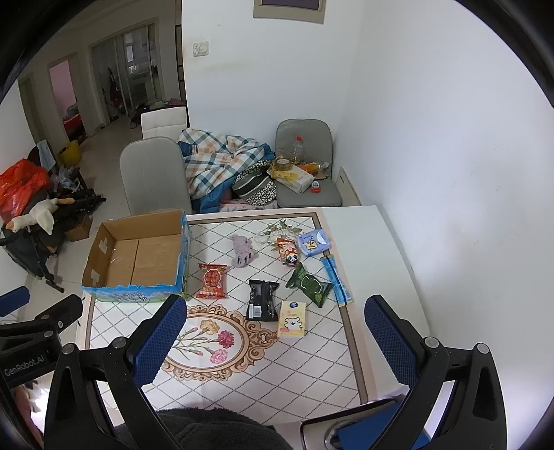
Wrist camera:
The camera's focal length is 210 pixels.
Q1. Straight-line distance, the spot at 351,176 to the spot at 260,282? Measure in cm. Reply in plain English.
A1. Roughly 86.8 cm.

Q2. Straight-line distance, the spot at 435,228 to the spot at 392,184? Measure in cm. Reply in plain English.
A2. Roughly 29.2 cm.

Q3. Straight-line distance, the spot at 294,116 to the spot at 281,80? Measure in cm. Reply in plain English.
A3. Roughly 25.6 cm.

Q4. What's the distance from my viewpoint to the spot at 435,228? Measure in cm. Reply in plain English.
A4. Around 53.5 cm.

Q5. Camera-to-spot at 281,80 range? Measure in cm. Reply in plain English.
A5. 99.6 cm, roughly.

